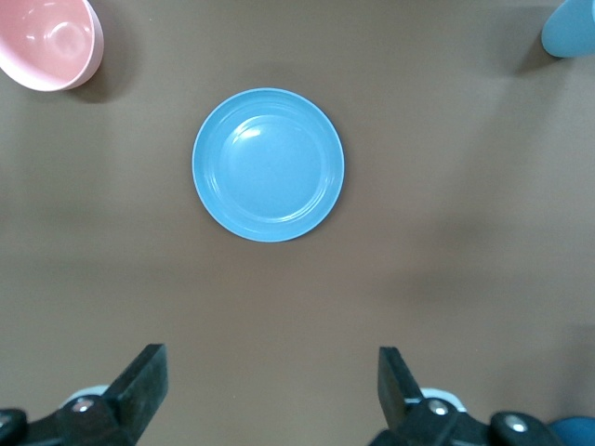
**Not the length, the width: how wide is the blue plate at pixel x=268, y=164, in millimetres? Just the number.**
201

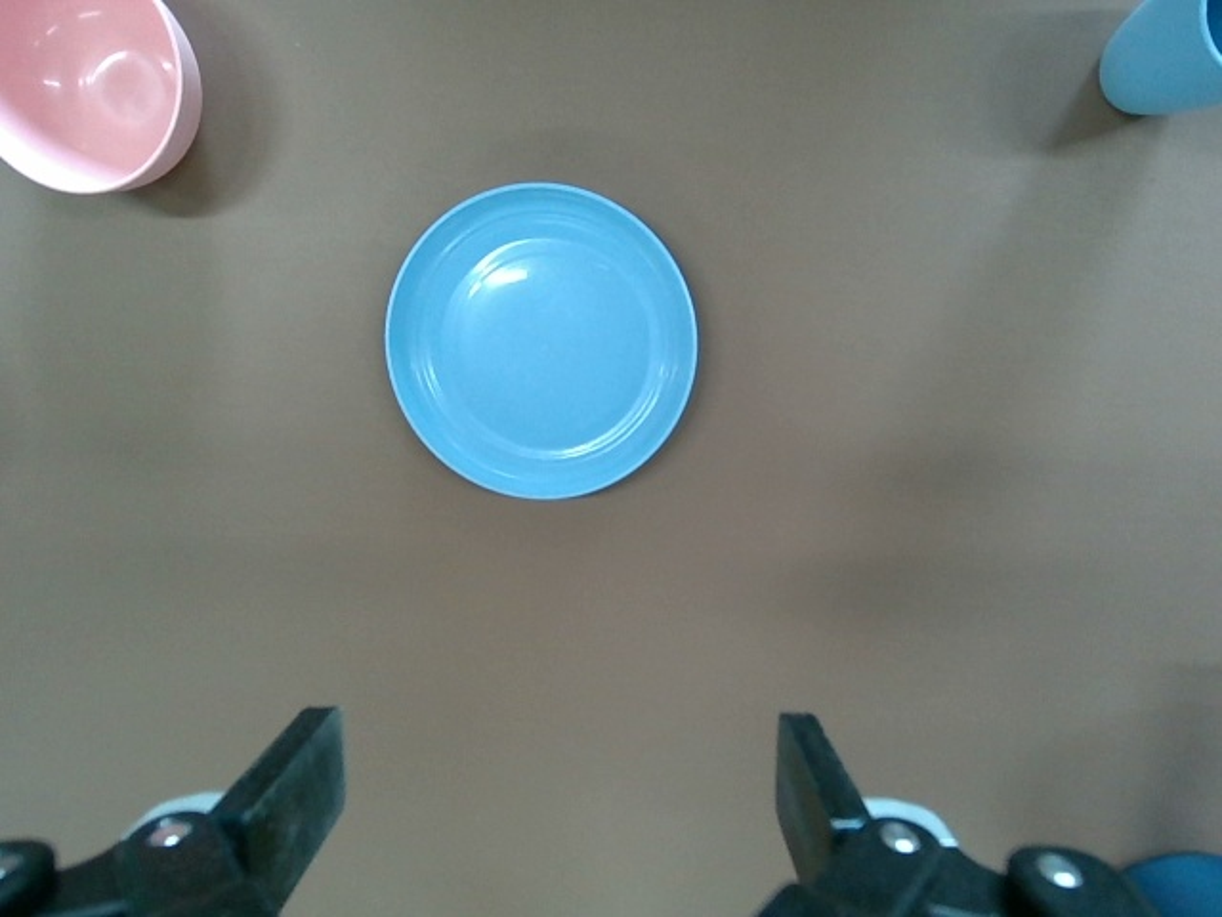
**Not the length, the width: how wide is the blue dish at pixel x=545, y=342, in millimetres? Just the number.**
201

